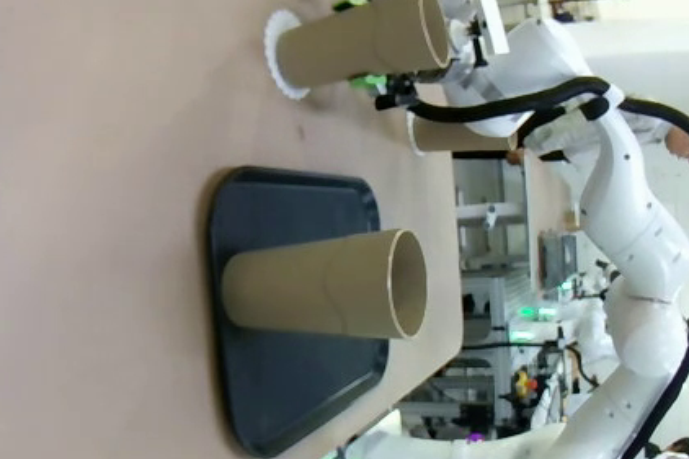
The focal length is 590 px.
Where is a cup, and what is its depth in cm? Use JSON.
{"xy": [358, 285], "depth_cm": 42.2}
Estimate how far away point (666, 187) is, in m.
4.47
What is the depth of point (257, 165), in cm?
53.6
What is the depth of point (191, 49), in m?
0.43
